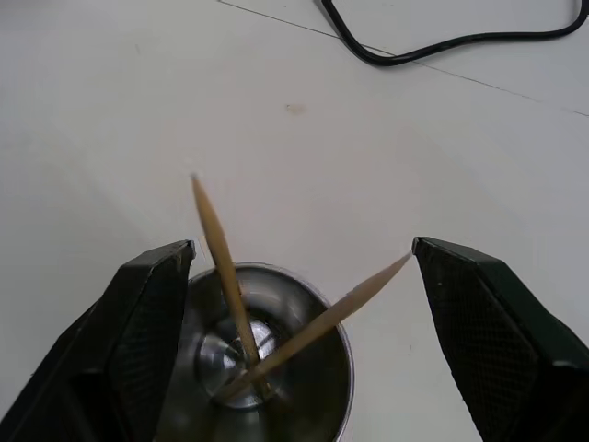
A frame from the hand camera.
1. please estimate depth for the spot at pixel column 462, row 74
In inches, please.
10.6 in
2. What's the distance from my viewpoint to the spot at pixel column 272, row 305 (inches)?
6.6 in
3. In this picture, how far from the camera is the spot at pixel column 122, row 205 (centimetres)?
21.0 cm
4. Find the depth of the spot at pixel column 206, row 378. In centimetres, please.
16.8 cm
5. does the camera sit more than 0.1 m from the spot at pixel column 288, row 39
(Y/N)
Y
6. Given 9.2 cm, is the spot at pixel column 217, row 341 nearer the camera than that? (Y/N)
N
